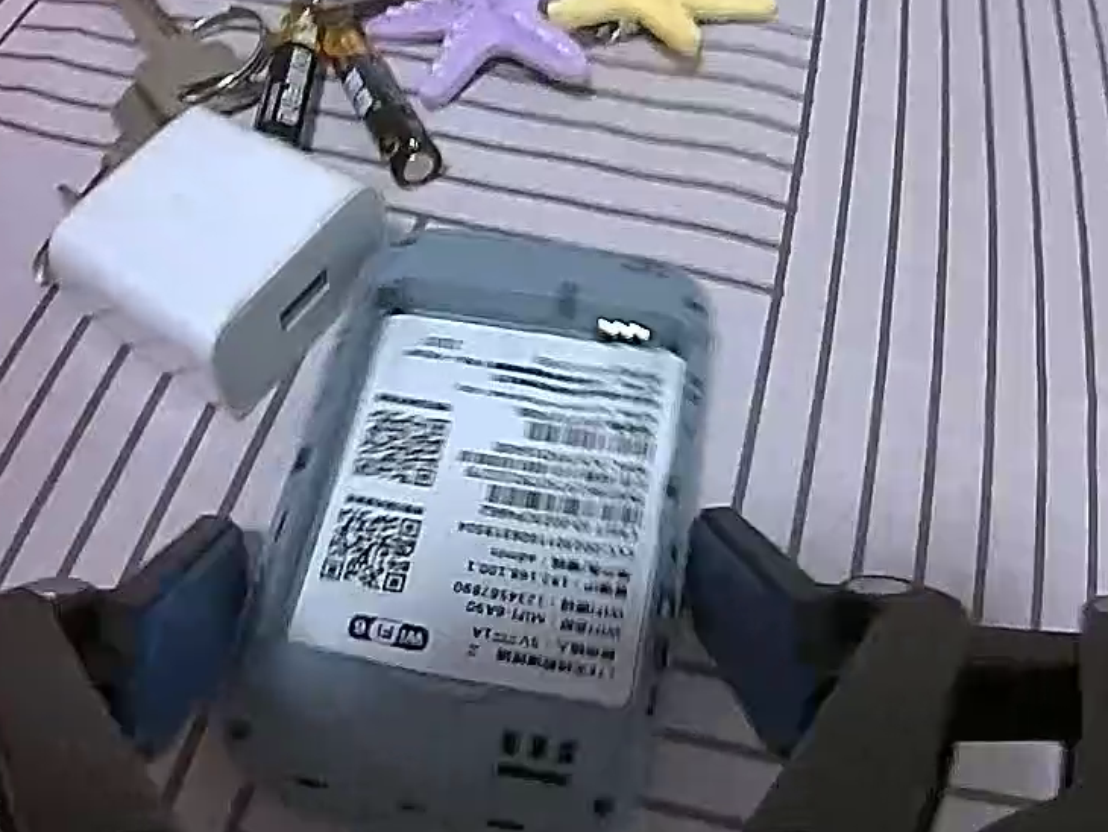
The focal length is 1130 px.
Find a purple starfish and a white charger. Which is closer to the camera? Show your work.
Purple starfish: at (489, 0), depth ≈ 23.0 cm
White charger: at (219, 266), depth ≈ 17.3 cm
Comparison: 17.3 < 23.0
Closer to the camera: white charger
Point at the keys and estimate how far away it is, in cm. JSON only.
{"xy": [172, 63], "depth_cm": 23.5}
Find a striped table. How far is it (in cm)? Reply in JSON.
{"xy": [1005, 295], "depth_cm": 19.3}
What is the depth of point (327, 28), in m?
0.236
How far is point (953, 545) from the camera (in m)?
0.162
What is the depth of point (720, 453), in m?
0.175
